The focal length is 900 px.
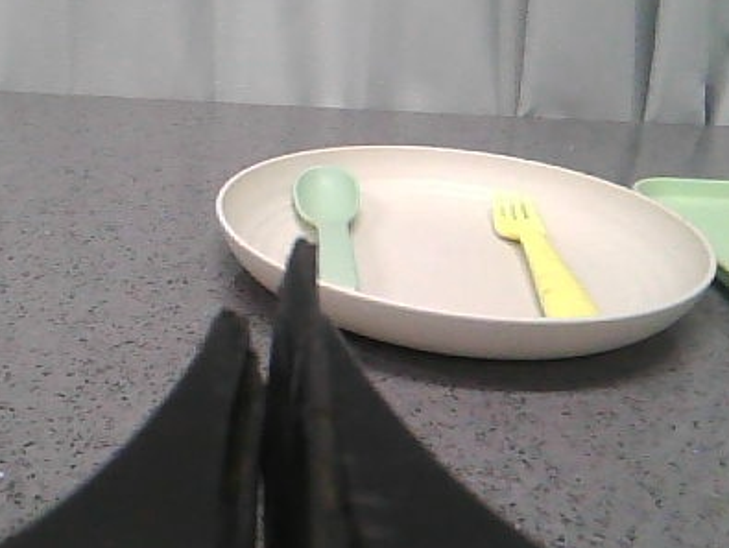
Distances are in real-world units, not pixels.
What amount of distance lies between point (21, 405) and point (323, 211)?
0.199 meters

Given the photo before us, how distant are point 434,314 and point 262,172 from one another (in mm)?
175

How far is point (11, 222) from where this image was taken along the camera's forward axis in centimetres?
45.7

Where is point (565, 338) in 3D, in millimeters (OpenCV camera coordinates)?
(72, 23, 341)

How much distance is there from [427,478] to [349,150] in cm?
44.1

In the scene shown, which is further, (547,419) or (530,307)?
(530,307)

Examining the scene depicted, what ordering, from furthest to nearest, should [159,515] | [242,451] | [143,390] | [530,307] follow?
1. [530,307]
2. [143,390]
3. [242,451]
4. [159,515]

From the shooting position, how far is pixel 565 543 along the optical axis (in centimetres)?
27.2

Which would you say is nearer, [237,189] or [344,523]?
[344,523]

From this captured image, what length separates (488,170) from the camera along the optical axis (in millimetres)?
527

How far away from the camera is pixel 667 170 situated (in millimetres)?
658

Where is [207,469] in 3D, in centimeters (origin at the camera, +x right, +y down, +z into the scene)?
(-1.4, 1.7, 8.2)

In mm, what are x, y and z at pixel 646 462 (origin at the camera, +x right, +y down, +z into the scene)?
(91, 60, 314)

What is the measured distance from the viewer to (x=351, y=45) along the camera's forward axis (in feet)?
2.442

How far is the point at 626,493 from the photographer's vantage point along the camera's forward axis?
0.298m

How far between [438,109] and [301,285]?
26.51 inches

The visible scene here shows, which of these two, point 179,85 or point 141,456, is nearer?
point 141,456

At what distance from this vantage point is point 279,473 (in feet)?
0.352

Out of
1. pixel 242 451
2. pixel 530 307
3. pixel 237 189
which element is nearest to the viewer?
pixel 242 451

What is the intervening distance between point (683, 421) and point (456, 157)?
230 millimetres

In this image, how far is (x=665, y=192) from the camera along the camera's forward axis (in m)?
0.578

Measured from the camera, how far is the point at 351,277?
392mm

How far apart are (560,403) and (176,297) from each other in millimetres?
164
